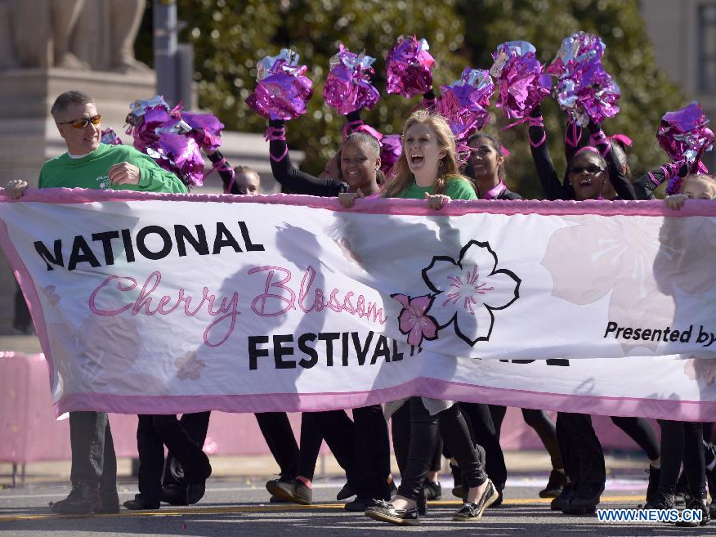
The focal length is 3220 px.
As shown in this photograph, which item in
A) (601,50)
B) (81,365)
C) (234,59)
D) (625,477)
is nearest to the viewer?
(81,365)

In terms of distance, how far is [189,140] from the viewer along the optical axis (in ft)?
58.6

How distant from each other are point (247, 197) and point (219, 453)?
667 cm

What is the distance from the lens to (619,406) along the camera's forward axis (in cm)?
1514

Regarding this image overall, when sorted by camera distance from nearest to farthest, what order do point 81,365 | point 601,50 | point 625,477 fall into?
point 81,365
point 601,50
point 625,477

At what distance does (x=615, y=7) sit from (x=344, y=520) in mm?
47729

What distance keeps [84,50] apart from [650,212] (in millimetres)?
13235

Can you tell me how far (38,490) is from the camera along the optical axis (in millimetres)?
19344

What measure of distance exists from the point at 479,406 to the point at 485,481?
122 cm

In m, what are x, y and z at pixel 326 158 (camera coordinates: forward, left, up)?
(44.25, 0.43, 1.52)

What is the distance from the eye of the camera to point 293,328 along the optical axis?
15.2 metres

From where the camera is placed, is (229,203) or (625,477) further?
(625,477)

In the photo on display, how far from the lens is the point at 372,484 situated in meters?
16.0

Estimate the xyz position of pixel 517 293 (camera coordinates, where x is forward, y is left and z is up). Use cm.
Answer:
(1534, -76, -12)

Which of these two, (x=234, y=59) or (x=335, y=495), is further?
(x=234, y=59)

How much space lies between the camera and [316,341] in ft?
50.0

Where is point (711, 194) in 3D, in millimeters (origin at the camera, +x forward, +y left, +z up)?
(15547, -1705, 359)

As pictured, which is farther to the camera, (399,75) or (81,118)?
(399,75)

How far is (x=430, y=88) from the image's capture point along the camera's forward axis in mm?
18641

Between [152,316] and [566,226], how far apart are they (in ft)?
6.68

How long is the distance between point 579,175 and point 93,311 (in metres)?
2.91

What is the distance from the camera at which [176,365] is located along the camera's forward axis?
15.1 m

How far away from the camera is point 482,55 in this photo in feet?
196
